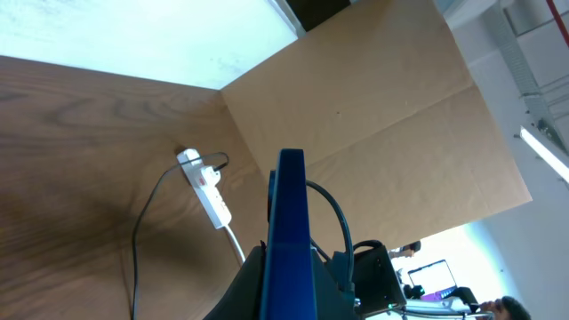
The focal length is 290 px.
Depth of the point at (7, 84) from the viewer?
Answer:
roughly 41.6 centimeters
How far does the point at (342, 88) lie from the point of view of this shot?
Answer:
roughly 97.0 centimeters
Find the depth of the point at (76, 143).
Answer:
roughly 47.4 centimeters
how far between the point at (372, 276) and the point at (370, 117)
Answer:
roughly 76.8 centimeters
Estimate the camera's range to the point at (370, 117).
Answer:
roughly 96.7 centimeters
